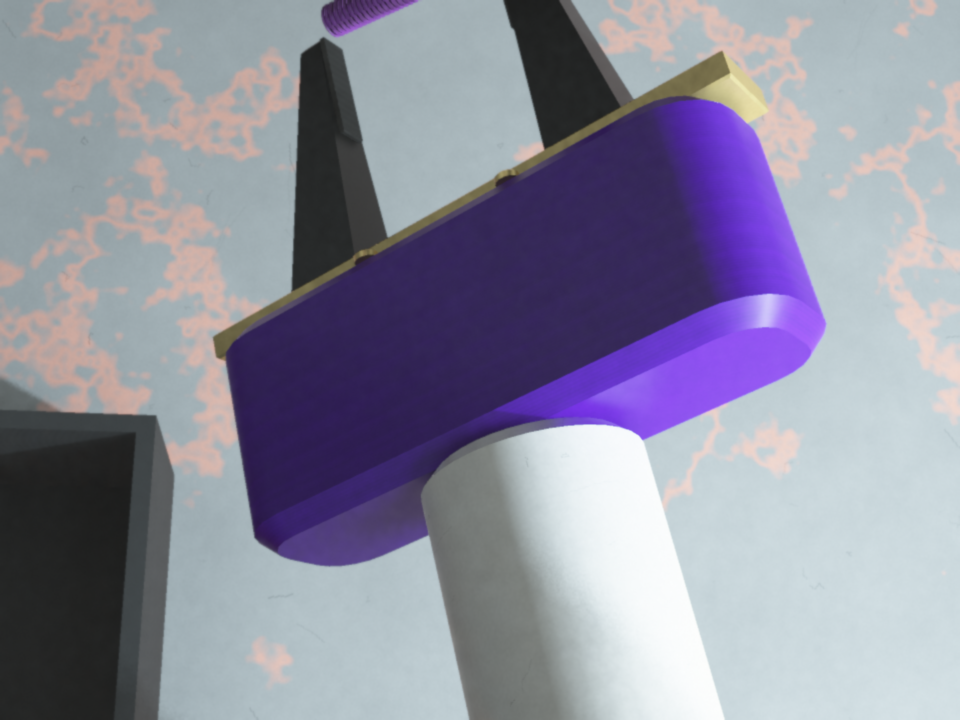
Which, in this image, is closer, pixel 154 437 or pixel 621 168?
pixel 621 168

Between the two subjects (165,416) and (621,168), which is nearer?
(621,168)

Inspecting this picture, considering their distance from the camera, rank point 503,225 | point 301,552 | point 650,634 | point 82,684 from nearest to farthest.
1. point 650,634
2. point 503,225
3. point 301,552
4. point 82,684

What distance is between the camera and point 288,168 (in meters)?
0.543

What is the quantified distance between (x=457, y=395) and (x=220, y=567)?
0.255m

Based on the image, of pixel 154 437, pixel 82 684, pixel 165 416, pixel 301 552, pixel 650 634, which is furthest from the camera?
pixel 165 416

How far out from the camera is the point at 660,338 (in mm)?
243

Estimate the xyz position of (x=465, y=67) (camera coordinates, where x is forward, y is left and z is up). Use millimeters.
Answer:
(566, 6, 113)

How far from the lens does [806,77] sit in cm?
58.3

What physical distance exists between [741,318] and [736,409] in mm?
302

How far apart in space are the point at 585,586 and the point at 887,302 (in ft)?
1.151

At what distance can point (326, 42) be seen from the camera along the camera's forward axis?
325 mm

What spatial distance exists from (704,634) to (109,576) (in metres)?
0.203

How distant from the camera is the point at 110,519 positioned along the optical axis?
1.613ft

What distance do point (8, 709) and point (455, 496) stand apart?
0.903 feet

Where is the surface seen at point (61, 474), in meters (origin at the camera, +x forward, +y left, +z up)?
(0.478, 0.137, -0.037)

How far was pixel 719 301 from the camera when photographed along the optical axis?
23.8cm

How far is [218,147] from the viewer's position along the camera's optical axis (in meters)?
0.542

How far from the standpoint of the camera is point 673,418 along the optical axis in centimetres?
26.9

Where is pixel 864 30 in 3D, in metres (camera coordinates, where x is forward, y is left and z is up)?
(0.594, -0.156, 0.134)

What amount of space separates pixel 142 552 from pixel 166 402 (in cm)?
10.1

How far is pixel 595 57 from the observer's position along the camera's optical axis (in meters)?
0.281

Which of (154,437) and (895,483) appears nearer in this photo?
(154,437)
